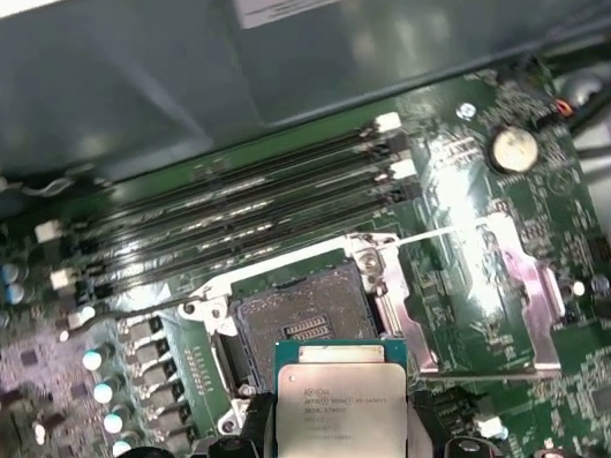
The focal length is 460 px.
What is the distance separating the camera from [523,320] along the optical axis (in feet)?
0.678

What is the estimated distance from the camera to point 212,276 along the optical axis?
0.205 metres

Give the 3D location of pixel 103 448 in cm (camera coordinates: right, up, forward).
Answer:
(-9.0, -9.8, 20.4)

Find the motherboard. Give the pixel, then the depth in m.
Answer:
(454, 186), 0.207 m

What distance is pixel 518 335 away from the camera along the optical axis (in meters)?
0.207

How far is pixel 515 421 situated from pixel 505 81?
15.6 centimetres

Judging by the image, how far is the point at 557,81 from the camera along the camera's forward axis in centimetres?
22.4

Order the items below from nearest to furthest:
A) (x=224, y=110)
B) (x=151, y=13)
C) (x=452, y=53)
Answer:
(x=151, y=13) < (x=224, y=110) < (x=452, y=53)

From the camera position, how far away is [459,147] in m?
0.207

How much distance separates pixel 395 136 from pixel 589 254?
108 millimetres

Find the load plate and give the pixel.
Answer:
(538,293)

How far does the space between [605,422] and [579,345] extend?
0.038 m

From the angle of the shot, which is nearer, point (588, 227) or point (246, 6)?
point (246, 6)

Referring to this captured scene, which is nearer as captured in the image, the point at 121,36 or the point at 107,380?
the point at 121,36

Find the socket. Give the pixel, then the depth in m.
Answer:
(299, 317), 0.202 m

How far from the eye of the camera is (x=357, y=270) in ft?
0.659

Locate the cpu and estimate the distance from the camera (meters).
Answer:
[340, 414], 0.151 meters

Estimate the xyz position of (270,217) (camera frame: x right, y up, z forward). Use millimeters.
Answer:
(-15, 5, 203)

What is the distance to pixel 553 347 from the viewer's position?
20.5 centimetres

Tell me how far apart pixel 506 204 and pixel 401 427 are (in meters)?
0.113

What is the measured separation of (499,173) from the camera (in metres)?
0.207
